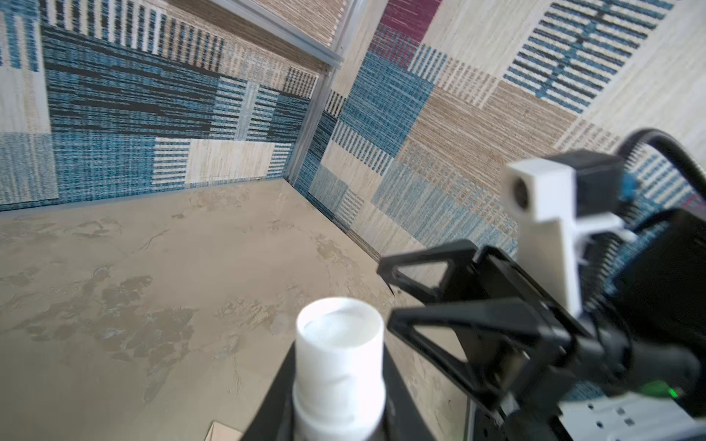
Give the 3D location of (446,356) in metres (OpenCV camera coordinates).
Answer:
(0.069, 0.085, 0.157)

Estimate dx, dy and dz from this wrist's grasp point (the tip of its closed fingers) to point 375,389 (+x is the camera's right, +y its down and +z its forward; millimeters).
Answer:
(10, -9, -31)

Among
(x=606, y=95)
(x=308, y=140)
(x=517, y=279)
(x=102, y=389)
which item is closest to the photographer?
(x=517, y=279)

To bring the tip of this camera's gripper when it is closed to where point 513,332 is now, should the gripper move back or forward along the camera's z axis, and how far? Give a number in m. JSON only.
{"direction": "forward", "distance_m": 0.039}

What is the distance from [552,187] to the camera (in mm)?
134

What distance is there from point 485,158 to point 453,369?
53.8 cm

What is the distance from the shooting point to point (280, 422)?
0.06 meters

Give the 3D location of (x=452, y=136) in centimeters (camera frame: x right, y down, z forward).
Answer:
(27.5, -17.4, 59.9)

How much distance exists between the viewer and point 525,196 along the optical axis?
14.9cm

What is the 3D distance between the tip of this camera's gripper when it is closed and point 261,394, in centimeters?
31.7

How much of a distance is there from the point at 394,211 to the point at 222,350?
526 mm

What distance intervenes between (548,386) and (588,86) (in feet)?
1.85

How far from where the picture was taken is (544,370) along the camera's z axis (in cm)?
13.8

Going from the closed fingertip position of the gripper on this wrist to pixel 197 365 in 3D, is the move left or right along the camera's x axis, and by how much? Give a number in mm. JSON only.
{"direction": "left", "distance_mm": 186}

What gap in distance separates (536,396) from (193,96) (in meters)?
0.64

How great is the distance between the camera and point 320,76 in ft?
2.44

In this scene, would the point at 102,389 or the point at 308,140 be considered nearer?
the point at 102,389

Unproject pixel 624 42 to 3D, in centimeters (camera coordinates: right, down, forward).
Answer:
(49.4, -27.4, 42.7)

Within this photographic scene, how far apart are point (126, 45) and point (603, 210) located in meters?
0.60

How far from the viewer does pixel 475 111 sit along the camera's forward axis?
56.4 cm

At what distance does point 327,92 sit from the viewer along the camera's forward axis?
761 millimetres

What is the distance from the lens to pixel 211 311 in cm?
38.9

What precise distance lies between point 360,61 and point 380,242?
0.49m

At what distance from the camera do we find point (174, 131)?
520 mm

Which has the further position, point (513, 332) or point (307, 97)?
point (307, 97)

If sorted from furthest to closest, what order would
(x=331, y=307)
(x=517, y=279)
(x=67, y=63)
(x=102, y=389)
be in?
(x=67, y=63)
(x=102, y=389)
(x=517, y=279)
(x=331, y=307)

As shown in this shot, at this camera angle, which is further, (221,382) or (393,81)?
(393,81)
